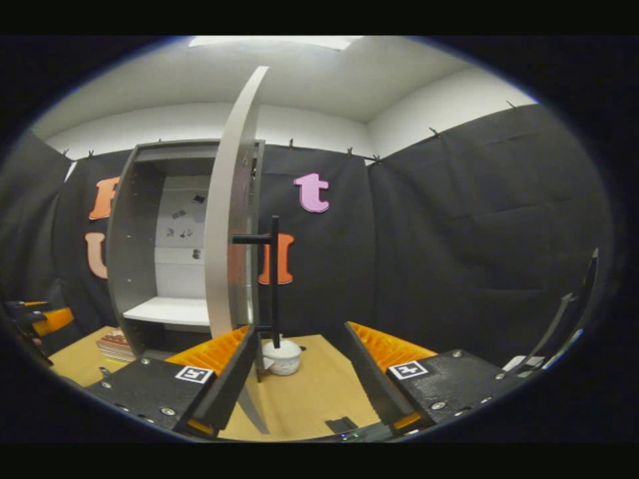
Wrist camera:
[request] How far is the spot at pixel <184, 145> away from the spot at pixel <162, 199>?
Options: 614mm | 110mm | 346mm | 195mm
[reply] 346mm
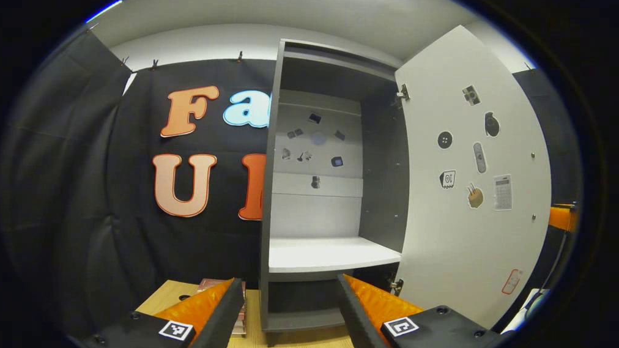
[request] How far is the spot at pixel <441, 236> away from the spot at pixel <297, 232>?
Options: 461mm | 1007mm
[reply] 461mm
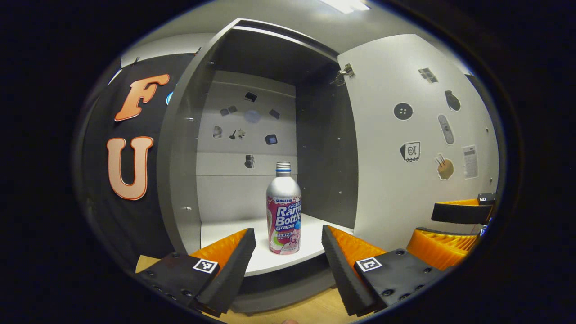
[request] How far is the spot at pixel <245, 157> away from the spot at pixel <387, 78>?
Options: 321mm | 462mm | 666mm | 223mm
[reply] 462mm
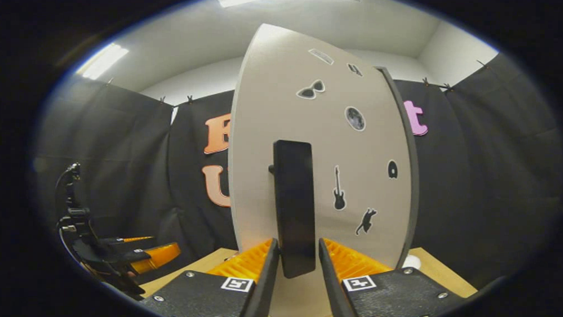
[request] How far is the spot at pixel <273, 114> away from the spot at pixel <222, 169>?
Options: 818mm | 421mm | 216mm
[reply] 818mm
